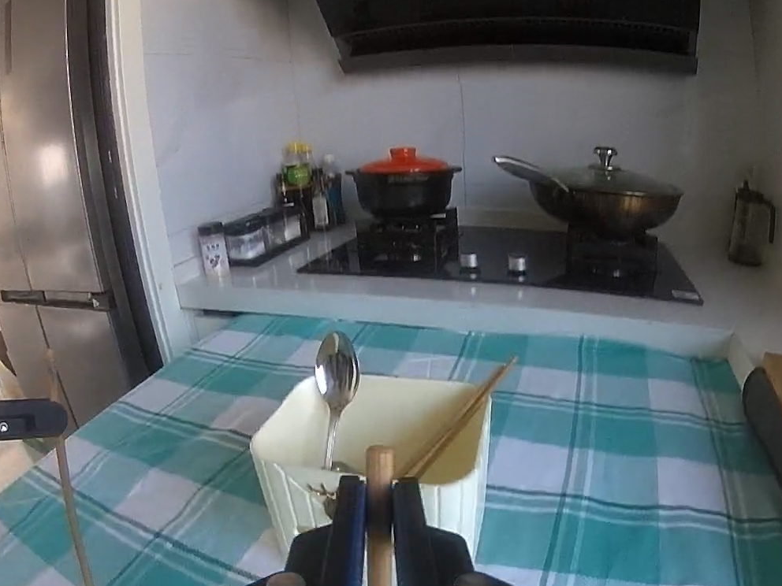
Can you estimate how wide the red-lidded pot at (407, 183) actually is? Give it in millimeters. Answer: 202
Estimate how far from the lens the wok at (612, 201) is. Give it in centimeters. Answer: 73.0
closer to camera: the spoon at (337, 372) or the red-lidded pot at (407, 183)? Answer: spoon
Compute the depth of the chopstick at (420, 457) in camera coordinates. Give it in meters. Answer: 0.369
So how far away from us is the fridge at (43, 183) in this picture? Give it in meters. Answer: 0.923
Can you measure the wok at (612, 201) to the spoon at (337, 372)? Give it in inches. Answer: 24.3
